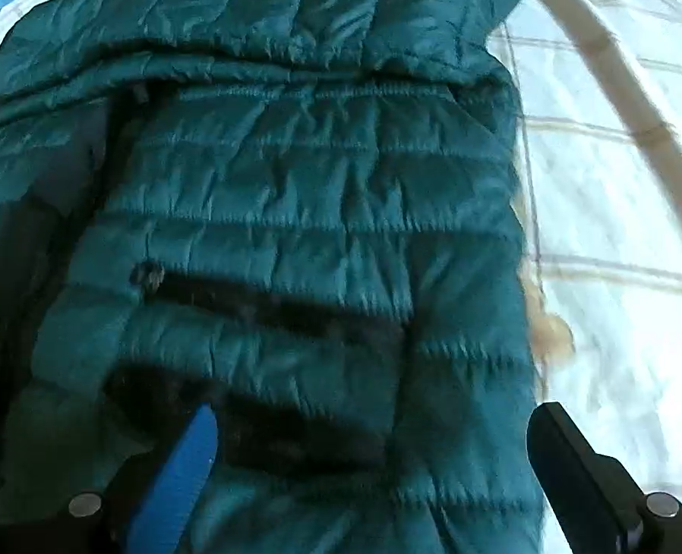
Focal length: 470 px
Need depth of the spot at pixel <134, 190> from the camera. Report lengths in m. 0.216 m.
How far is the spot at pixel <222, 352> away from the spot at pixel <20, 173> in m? 0.216 m.
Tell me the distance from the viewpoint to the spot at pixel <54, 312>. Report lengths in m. 0.182 m.
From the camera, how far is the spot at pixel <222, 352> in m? 0.163 m.
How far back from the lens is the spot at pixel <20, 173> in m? 0.253 m.
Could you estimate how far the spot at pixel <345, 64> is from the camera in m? 0.231 m.
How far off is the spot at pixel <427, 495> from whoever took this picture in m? 0.125 m.
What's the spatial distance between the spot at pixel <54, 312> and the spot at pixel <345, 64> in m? 0.189 m.
